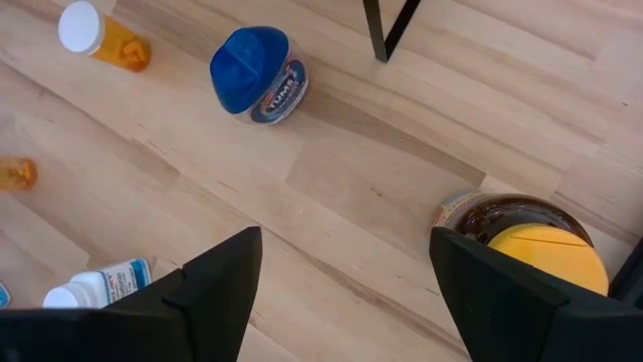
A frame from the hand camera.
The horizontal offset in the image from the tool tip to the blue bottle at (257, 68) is 5 cm to the left.
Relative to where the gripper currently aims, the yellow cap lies 9 cm to the right and 2 cm down.
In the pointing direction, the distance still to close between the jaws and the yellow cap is 3 cm.
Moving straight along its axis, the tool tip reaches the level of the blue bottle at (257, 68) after 14 cm.
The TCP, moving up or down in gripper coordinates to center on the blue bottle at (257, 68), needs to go 5 cm up.
